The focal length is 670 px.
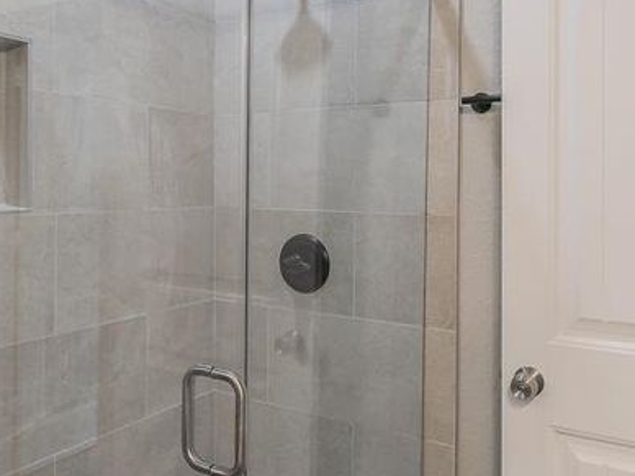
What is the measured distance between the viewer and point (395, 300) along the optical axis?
60.7 inches

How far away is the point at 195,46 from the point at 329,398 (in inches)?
29.7

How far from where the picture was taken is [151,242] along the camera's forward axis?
1.09m

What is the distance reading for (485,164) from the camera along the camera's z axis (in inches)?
59.5

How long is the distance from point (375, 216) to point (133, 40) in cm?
66

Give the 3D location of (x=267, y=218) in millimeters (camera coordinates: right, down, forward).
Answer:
(-90, -38, 1203)

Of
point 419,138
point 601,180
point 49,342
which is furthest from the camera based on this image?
point 419,138

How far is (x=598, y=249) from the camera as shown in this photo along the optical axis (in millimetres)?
1320

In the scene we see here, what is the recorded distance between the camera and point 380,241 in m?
1.48

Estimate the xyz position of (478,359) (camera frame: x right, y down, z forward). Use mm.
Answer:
(368, 272, 1560)

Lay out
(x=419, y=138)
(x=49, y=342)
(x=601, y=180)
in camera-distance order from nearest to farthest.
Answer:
(x=49, y=342)
(x=601, y=180)
(x=419, y=138)

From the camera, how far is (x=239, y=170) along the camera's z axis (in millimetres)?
1139

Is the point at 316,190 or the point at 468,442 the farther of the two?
the point at 468,442

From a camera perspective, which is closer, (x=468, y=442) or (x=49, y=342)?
(x=49, y=342)

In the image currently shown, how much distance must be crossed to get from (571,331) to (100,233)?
93 centimetres

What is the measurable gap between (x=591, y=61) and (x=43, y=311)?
1096 millimetres

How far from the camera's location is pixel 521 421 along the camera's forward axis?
4.66ft

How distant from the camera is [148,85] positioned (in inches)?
41.1

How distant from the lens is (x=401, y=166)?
4.96 feet

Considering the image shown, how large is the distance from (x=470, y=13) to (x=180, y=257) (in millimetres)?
893

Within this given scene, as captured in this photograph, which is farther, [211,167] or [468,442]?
[468,442]

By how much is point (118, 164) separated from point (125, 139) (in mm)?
40

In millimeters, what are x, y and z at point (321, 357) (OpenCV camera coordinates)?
(8, 236, 1369)
